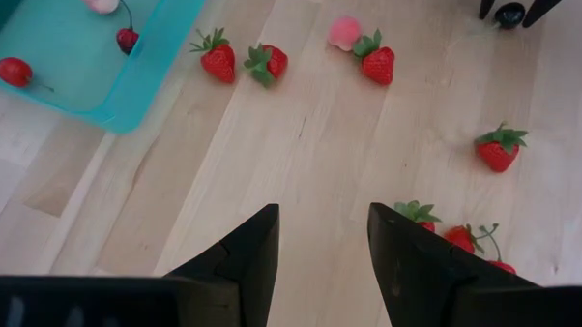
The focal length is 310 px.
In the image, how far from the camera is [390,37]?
330 mm

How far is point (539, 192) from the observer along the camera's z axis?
0.963 feet

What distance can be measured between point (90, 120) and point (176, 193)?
0.286ft

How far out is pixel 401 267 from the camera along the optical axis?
0.075 metres

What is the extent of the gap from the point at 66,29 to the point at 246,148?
219 millimetres

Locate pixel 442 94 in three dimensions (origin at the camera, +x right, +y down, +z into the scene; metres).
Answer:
(0.152, -0.069, 0.315)

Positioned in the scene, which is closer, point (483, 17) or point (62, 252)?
point (62, 252)

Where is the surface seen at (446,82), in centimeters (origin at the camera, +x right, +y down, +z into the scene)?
(15.8, -8.2, 31.9)

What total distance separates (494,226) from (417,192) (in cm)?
7.6

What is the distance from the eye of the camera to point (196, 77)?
304mm

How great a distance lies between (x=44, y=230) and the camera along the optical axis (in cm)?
25.7

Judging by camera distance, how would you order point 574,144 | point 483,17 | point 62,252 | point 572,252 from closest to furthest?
1. point 62,252
2. point 572,252
3. point 574,144
4. point 483,17

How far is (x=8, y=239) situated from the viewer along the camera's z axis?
0.831 ft

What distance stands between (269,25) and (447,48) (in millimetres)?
189

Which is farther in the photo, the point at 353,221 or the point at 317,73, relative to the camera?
the point at 317,73

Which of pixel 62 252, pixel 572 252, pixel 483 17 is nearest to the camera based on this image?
pixel 62 252

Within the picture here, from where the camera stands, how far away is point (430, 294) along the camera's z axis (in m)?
0.063

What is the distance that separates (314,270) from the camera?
26.3 cm

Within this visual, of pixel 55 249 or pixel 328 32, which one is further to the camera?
pixel 328 32

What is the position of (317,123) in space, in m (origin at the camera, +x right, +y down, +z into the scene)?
(0.025, -0.038, 0.299)

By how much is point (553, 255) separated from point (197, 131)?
34.0 cm

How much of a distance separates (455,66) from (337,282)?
249 mm

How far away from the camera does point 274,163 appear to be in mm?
286
